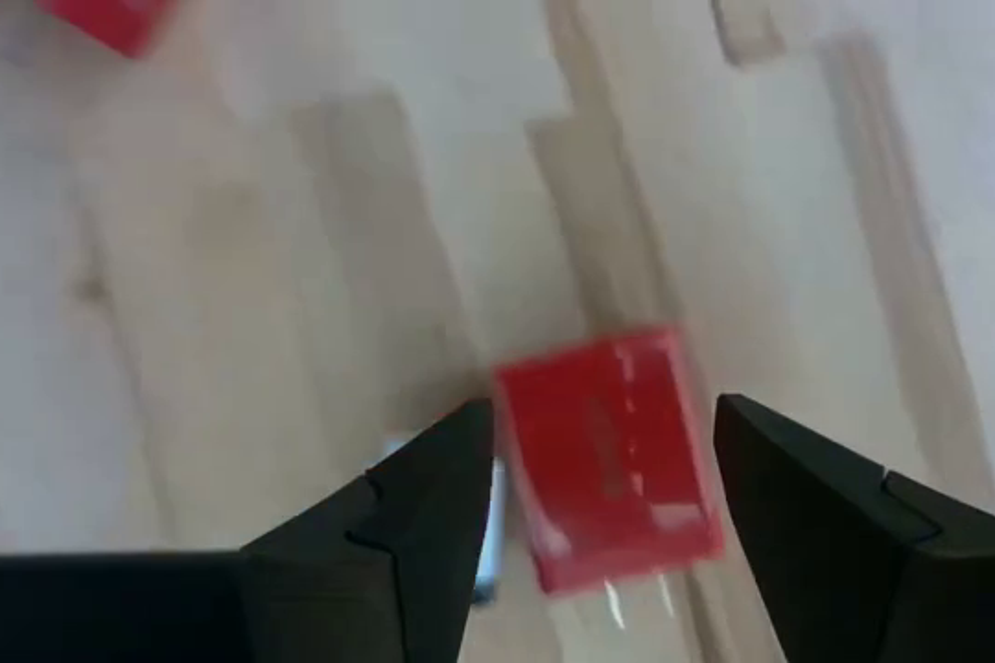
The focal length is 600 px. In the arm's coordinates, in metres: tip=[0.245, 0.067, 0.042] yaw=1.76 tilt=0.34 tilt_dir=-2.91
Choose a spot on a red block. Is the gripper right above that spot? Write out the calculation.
Red block: at (594, 402)
Spot straight below the gripper: (610, 408)
Error right in the picture: about -0.004 m
Error up in the picture: about 0.002 m
Picture right, in the arm's axes = (cos(yaw), sin(yaw)) = (cos(1.76), sin(1.76)) = (-0.188, 0.982)
Picture up, in the arm's axes = (-sin(yaw), cos(yaw)) = (-0.982, -0.188)
Move = error right * picture right + error up * picture up = -0.004 * (-0.188, 0.982) + 0.002 * (-0.982, -0.188) = (-0.001, -0.004) m
Goal = tip + move = (0.245, 0.067) + (-0.001, -0.004) = (0.244, 0.063) m
Length of the move = sqrt((-0.001)^2 + (-0.004)^2) = 0.004 m
Lined up (within 0.02 m)? 0.004 < 0.02, so yes
